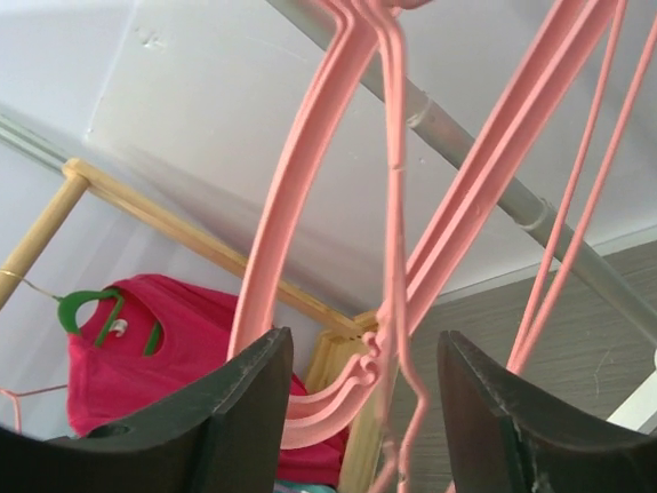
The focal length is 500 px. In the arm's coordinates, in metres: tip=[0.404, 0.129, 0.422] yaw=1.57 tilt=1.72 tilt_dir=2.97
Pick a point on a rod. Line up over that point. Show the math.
Rod: pixel (430, 120)
Where the gripper would land: below the image
Error right in the image ≈ 0.026 m
Error up in the image ≈ 0.190 m
Image right, in the arm's axes = (cos(yaw), sin(yaw)) = (cos(1.57), sin(1.57)) = (0.001, 1.000)
Image up, in the arm's axes = (-sin(yaw), cos(yaw)) = (-1.000, 0.001)
Move = error right · image right + error up · image up = 0.026 · (0.001, 1.000) + 0.190 · (-1.000, 0.001) = (-0.190, 0.026) m
Target = tip + move = (0.404, 0.129) + (-0.190, 0.026) = (0.214, 0.155) m
Length of the move = √((-0.190)² + 0.026²) = 0.192 m
Lined up already (within 0.02 m)? 0.192 ≥ 0.02, so no
